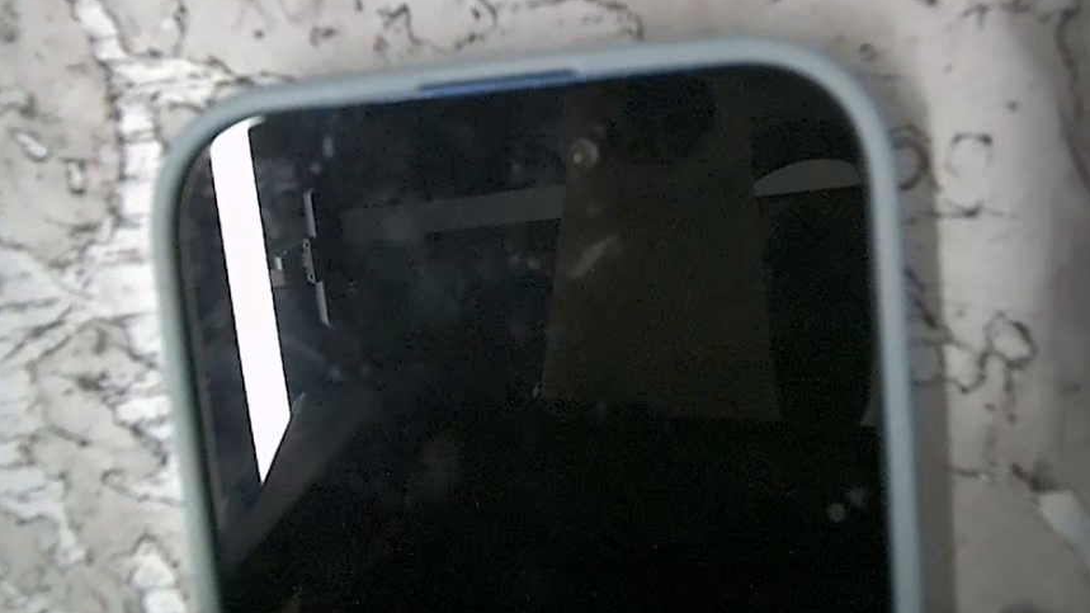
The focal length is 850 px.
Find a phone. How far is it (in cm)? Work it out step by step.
Position in the image: (538, 331)
Endpoints: (195, 555), (916, 506)
Apparent span = √((916 − 195)² + (555 − 506)²) = 723 px
True span ≈ 7.6 cm
Depth = focal length × true span / apparent span = 850 × 7.6 / 723 = 8.9 cm
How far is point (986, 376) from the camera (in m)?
0.094
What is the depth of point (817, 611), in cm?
8.8
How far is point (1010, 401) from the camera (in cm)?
9.4
